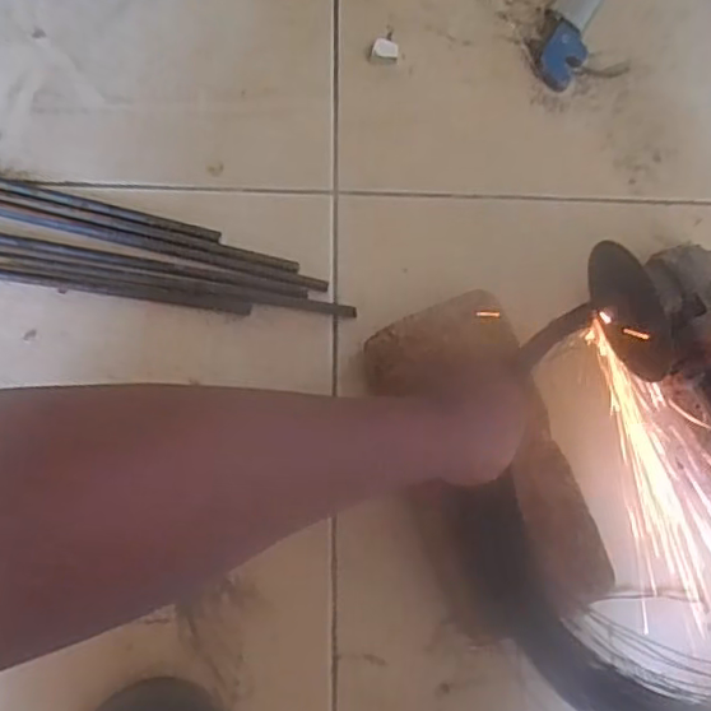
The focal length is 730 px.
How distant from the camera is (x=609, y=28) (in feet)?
1.943

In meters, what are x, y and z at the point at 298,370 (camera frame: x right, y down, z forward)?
(-0.042, 0.011, 0.539)

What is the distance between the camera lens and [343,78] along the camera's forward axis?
0.577 m

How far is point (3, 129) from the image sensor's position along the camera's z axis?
0.548 metres

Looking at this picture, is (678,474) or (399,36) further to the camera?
(399,36)

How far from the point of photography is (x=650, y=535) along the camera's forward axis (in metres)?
0.510

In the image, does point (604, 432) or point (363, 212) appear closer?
point (604, 432)

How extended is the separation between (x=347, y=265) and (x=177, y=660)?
0.303 meters

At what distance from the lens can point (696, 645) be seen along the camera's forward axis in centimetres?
52.2

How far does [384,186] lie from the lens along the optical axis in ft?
1.871

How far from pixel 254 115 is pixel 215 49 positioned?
0.062 meters

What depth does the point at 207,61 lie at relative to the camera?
0.572 meters

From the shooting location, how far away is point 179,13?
57.6 centimetres

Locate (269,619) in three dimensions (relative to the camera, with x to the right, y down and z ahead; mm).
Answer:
(-59, 182, 502)

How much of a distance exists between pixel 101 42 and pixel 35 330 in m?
0.233

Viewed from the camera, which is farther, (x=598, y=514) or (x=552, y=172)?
(x=552, y=172)

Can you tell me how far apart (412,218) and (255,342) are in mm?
155

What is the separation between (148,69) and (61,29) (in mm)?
74

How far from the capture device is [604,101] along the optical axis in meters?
0.586

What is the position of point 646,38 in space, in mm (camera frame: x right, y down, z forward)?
(238, -258, 594)

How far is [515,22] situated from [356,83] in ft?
0.469
